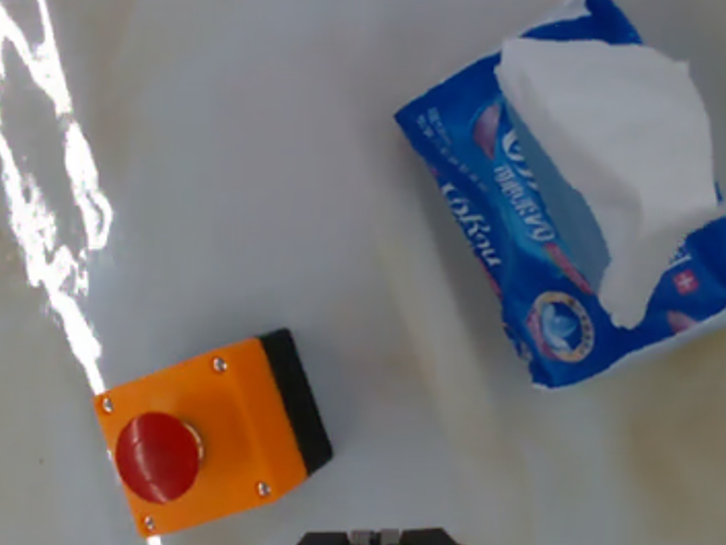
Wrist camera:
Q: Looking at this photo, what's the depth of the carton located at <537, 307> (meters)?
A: Estimated at 0.373 m.
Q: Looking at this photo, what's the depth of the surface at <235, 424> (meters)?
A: Estimated at 0.410 m.
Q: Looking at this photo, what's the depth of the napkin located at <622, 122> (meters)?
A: Estimated at 0.312 m.
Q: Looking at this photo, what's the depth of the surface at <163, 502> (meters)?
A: Estimated at 0.404 m.
